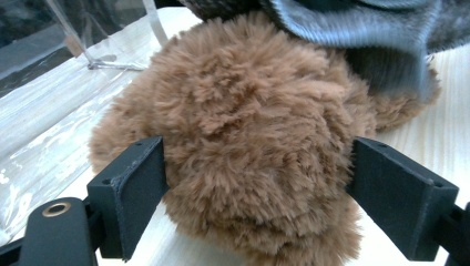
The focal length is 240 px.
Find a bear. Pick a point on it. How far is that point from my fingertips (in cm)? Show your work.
Where the fingertips would meet: at (255, 149), depth ≈ 11.4 cm
Bear: at (249, 111), depth ≈ 8.5 cm
Forward = object depth − fingertip depth = 8.5 − 11.4 = -2.9 cm
Right of the fingertips ≈ -0.4 cm
Down from the fingertips ≈ -1.5 cm
Total distance = √(forward² + right² + down²) = √((-2.9)² + (-0.4)² + (-1.5)²) = 3.3 cm
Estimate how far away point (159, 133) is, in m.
0.096
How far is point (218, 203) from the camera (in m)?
0.088
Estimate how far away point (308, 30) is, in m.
0.117
